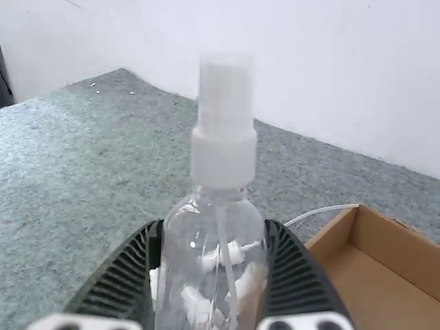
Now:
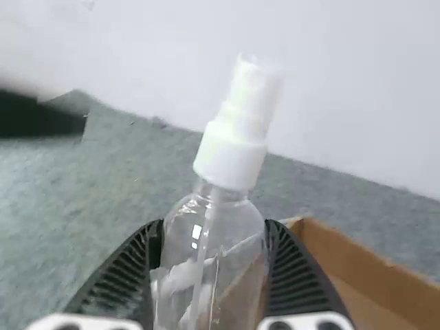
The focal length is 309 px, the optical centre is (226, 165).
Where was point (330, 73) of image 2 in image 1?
[388, 57]
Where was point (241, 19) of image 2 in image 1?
out of view
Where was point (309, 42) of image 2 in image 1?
[368, 22]
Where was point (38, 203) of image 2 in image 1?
[87, 171]
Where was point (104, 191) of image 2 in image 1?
[149, 165]
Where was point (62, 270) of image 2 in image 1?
[110, 236]
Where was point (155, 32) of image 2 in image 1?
[204, 10]
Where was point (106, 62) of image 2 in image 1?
[153, 40]
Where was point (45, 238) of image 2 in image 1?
[93, 205]
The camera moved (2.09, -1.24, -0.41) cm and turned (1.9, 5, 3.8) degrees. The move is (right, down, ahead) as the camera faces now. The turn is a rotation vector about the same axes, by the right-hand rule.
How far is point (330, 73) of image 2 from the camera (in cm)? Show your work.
Same point in image 1: (388, 57)
Lens distortion: small
Corrected for the turn = (388, 57) rotated by (-1.9, -5, -3.8) degrees = (347, 63)
Shift in x = 347 - 330 = 17 px
Pixels from centre = 347 - 226 = 121 px
Depth = (focal length · move right - pixels from centre · move ahead) / shift = (309 · 2.09 - 121 · (-0.41)) / 17 = (645.81 - (-49.61)) / 17 = 695.42 / 17 = 40.9 cm
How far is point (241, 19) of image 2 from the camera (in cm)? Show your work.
Same point in image 1: out of view, so can't triangulate
Depth by eye ≈ 43.9 cm
